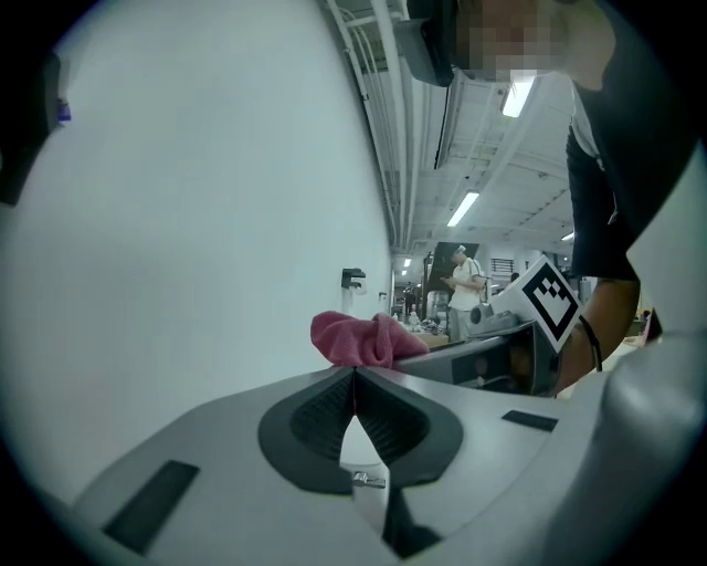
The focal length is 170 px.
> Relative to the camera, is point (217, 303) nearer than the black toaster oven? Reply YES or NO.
no black toaster oven visible
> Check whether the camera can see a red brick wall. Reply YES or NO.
NO
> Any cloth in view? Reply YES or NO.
YES
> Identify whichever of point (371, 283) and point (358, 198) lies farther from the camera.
point (371, 283)
